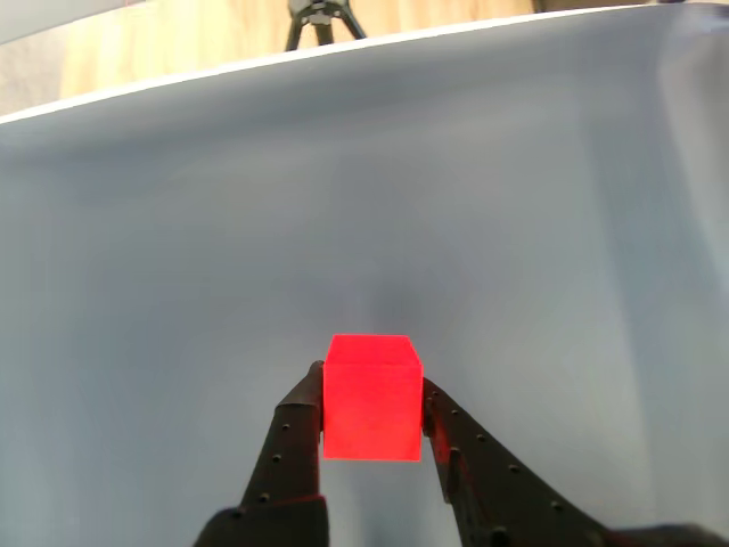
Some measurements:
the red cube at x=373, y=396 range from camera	104 millimeters.
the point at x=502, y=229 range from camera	202 millimeters.
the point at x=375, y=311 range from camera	209 millimeters.
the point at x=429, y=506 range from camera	199 millimeters.
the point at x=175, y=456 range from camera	221 millimeters.
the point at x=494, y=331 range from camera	204 millimeters.
